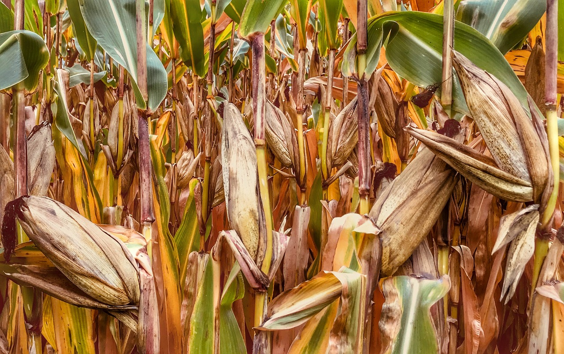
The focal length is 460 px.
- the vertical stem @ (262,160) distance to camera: 68.8 centimeters
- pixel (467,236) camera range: 75.0 centimeters
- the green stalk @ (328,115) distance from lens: 91.1 centimeters
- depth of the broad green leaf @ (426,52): 69.5 centimeters
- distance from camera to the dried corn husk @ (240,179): 66.8 centimeters
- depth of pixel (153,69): 72.9 centimeters
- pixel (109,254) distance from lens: 63.0 centimeters
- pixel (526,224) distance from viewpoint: 59.9 centimeters
